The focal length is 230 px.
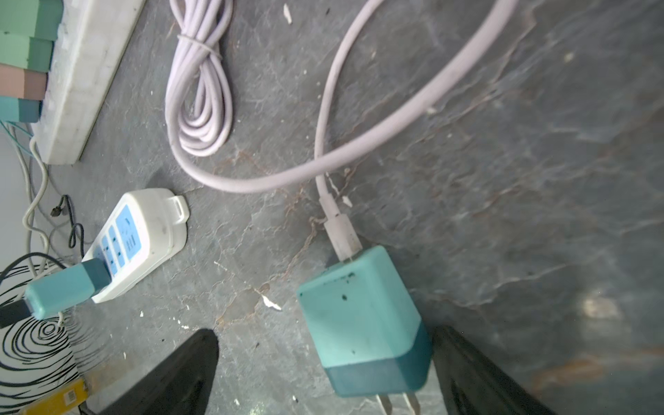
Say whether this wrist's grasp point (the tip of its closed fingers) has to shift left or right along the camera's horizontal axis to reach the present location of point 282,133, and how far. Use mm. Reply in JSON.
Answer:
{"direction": "left", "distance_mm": 24}

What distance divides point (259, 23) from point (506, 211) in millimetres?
140

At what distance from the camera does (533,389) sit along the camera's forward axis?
8.2cm

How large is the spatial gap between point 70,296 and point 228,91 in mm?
215

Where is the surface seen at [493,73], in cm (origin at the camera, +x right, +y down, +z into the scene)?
(5.5, -4.1, 7.6)

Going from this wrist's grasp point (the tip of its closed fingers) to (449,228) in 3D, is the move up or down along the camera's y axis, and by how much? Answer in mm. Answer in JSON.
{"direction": "up", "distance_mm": 43}

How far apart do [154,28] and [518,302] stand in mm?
268

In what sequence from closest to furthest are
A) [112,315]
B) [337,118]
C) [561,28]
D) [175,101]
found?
[561,28], [337,118], [175,101], [112,315]

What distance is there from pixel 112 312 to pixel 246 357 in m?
0.289

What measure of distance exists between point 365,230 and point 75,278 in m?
0.257

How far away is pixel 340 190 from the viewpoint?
0.111 meters

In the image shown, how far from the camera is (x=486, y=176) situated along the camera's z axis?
0.264 ft

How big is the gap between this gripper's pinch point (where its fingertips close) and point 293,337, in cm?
5.7

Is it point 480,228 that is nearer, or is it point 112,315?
point 480,228

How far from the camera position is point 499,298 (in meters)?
0.084

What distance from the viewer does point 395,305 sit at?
84 millimetres

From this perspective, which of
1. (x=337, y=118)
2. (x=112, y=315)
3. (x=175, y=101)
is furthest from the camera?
(x=112, y=315)

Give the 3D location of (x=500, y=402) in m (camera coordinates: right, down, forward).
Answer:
(0.047, 0.049, 0.062)

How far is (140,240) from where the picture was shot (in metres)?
0.169

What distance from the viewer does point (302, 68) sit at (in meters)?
0.113

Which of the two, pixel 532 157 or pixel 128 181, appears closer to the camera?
pixel 532 157

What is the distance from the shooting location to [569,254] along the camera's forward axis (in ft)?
0.237

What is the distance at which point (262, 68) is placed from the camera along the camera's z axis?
0.126m

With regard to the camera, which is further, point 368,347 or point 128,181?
point 128,181

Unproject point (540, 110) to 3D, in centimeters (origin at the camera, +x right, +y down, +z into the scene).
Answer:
(6.6, -2.8, 7.1)

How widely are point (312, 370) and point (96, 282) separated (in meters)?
0.213

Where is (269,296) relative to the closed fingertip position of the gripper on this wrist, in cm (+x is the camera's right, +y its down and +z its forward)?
(-3.6, 0.3, 5.3)
